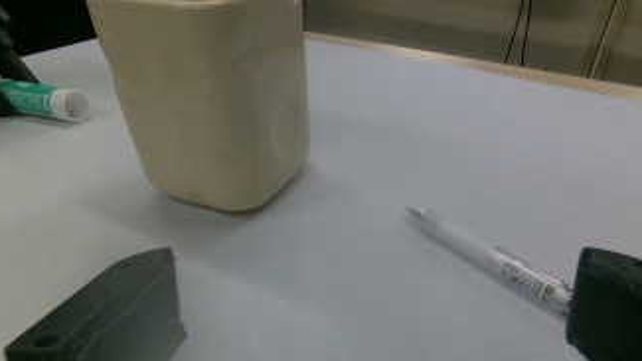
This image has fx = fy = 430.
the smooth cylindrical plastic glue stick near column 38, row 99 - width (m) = 0.024
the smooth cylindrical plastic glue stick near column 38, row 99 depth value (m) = 0.330
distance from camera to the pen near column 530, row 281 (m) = 0.183
